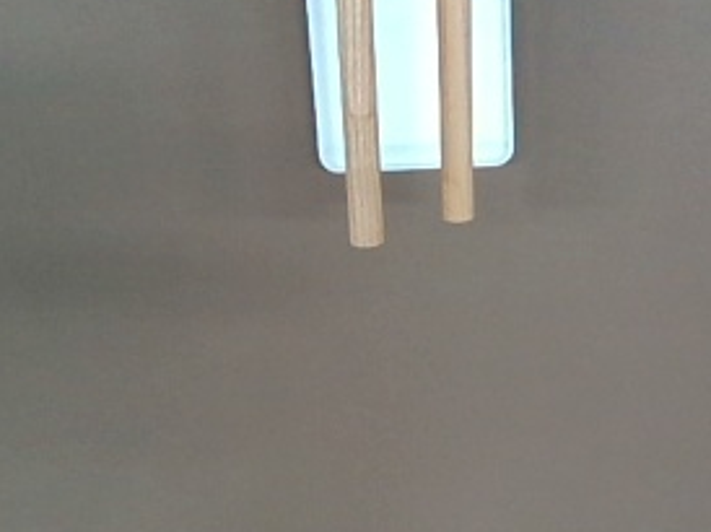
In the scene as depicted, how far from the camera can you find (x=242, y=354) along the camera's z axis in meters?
0.600

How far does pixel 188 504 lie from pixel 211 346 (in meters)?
0.107

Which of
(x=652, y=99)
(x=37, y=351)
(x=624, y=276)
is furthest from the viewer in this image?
(x=37, y=351)

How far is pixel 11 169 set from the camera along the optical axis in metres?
0.572

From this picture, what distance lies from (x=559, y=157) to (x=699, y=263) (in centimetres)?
10.5

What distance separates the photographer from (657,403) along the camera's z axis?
593 mm

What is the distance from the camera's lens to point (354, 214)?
1.421 feet

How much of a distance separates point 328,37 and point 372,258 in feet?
0.416

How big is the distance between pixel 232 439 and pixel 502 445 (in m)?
0.162

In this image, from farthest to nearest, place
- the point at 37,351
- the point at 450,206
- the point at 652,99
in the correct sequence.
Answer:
the point at 37,351, the point at 652,99, the point at 450,206

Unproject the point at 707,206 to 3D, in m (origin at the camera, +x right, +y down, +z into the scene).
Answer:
(0.199, -0.034, 0.550)

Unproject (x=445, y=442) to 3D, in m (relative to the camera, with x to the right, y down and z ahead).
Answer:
(0.055, 0.106, 0.612)

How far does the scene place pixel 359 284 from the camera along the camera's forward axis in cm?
58.1

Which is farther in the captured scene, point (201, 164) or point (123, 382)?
point (123, 382)

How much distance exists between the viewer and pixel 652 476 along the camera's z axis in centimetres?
61.0

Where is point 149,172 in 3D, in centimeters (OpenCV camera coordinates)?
(-11.1, -5.2, 56.7)

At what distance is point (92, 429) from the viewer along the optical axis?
0.623m

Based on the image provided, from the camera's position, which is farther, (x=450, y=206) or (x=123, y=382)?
(x=123, y=382)

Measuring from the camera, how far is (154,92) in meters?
0.552

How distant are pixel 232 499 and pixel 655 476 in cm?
26.0

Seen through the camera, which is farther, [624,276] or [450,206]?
[624,276]

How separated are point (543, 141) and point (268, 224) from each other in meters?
0.160

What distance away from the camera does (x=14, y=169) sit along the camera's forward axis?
572 millimetres
